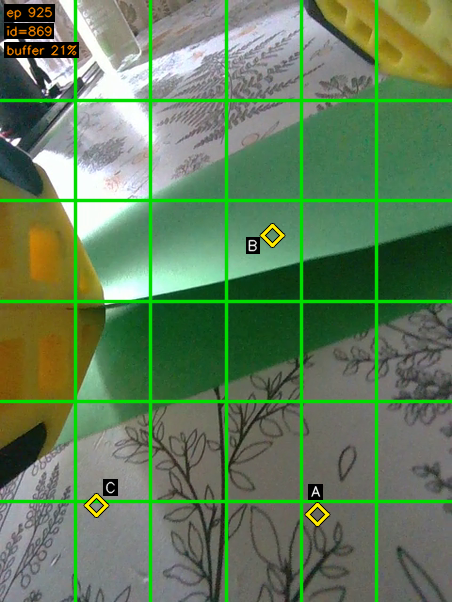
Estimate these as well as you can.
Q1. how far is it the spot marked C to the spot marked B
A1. around 8.0 cm

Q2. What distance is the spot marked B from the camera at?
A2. around 10.6 cm

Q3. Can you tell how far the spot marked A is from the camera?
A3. around 5.8 cm

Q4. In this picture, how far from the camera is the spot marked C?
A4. around 7.6 cm

